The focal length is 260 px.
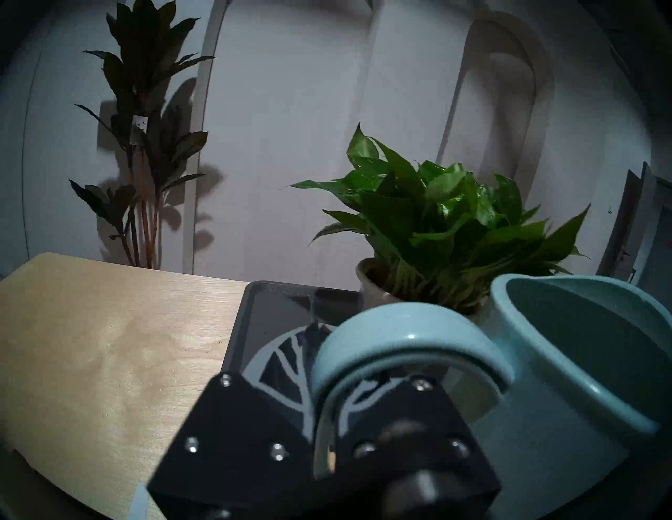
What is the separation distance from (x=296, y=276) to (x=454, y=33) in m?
1.771

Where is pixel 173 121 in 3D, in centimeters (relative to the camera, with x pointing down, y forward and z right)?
(-66.9, 108.8, -77.1)

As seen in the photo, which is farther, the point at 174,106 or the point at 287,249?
the point at 287,249

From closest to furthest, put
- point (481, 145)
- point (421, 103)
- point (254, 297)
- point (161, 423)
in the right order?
point (161, 423) → point (254, 297) → point (421, 103) → point (481, 145)

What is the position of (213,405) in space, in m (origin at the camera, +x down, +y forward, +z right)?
(0.042, 0.069, -0.035)

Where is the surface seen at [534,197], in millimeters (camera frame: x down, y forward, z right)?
(-468, 1689, 1461)

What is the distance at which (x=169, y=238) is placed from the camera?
135.0cm

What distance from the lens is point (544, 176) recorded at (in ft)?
5.392

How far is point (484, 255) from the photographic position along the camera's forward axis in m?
0.201

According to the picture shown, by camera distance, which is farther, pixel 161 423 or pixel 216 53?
pixel 216 53

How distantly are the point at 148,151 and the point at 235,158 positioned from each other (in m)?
0.481

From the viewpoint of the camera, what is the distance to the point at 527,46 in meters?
1.390

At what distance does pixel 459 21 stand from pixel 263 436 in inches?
75.61

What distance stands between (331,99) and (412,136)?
51.2cm

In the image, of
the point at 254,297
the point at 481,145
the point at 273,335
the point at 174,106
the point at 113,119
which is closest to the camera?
the point at 273,335

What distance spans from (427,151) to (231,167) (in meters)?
1.147

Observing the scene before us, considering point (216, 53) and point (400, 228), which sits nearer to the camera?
point (400, 228)

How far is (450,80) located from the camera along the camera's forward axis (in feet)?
4.189

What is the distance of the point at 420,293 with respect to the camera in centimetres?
28.1

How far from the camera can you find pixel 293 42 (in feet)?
4.110

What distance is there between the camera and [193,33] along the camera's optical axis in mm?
999

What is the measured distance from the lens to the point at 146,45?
758 mm

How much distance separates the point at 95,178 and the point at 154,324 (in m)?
1.441
